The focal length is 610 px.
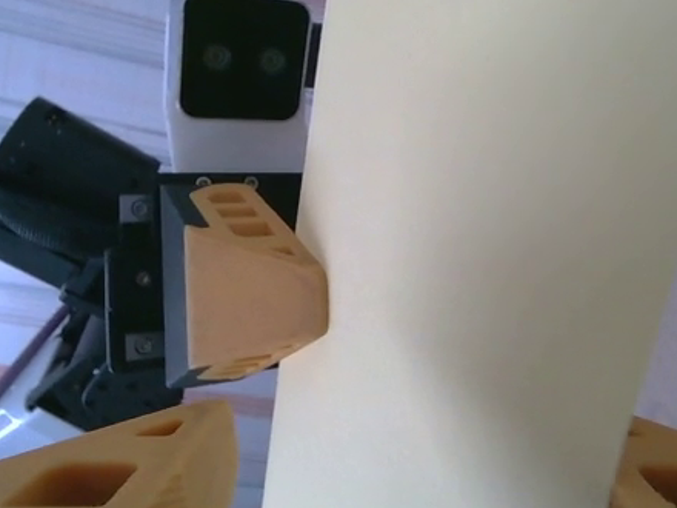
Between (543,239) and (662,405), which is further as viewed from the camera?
(662,405)

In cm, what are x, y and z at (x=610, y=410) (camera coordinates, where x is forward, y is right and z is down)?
(6.7, 3.0, 1.7)

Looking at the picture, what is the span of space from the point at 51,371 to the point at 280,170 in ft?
0.628

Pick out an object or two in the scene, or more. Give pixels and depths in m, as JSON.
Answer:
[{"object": "paper", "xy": [542, 148], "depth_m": 0.075}]

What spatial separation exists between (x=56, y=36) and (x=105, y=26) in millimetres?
50

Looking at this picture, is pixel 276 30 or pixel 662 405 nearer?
pixel 276 30

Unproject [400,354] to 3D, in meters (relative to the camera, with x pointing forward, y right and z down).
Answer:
(0.111, 0.011, 0.018)

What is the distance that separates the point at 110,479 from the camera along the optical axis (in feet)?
0.254

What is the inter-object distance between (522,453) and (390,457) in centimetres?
3.8

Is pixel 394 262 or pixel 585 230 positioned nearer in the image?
pixel 585 230

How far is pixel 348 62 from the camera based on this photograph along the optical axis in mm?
122

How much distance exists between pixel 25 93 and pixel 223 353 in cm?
61.5

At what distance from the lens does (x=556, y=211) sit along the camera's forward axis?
0.241ft

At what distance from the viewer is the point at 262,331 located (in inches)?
5.47

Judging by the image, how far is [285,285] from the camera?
13.7 cm

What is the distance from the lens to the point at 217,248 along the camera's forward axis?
0.141 metres

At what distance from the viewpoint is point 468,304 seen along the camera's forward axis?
9.0cm

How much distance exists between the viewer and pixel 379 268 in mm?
118
